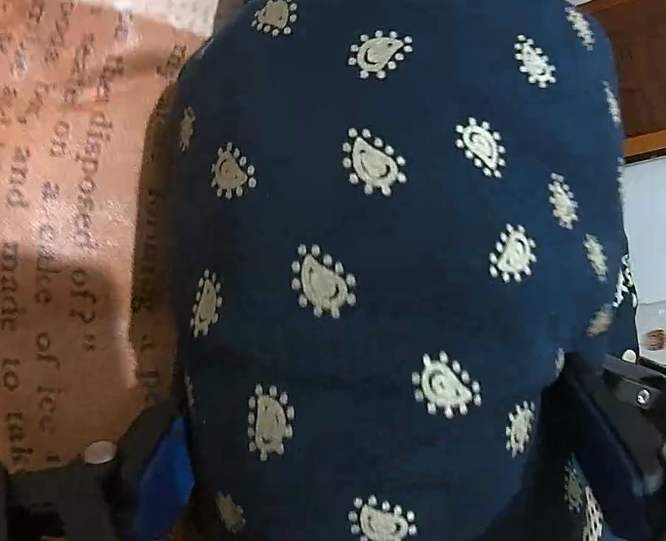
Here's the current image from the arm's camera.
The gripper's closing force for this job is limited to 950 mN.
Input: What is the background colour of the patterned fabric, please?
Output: Navy blue
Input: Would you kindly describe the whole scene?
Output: A rounded mass of navy fabric with cream paisley-like motifs fills the middle of the view, with dark gripper parts at the lower left and right edges. On the left is a brownish-orange surface covered with printed text. Some brown and white areas are visible at the right edge.
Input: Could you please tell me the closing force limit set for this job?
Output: 950 mN
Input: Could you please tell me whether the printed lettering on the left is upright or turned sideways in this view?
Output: Turned sideways
Input: What distance is the spot at pixel (243,205) from the camera at? Reply in plain English.
Output: Its depth is about 3.4 in.
Input: Range to the spot @ (389,222)? Reply in plain English.
Output: Estimated at 3.2 in.
